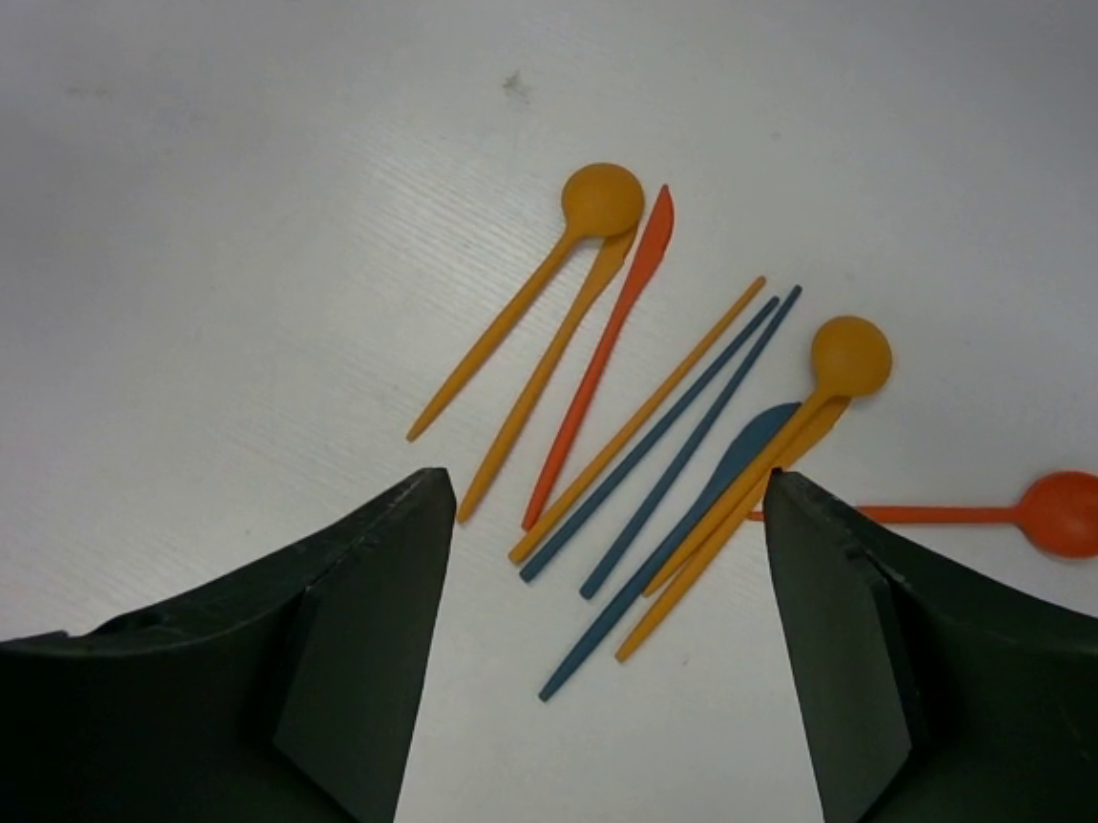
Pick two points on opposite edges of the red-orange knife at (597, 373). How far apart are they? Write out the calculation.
Real size ≈ 17.9 cm
Endpoints: (534, 524), (671, 199)
Apparent size = √((671 - 534)² + (524 - 199)²) = 353 px
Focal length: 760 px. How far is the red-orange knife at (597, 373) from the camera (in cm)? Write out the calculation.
Distance from the camera = focal length · real size / apparent size = 760 · 17.9 / 353 = 38.5 cm
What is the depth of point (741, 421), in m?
0.37
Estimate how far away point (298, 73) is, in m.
0.40
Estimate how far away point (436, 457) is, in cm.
36.9
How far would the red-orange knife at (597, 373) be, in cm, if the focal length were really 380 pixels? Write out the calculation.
Distance from the camera = focal length · real size / apparent size = 380 · 17.9 / 353 = 19.3 cm
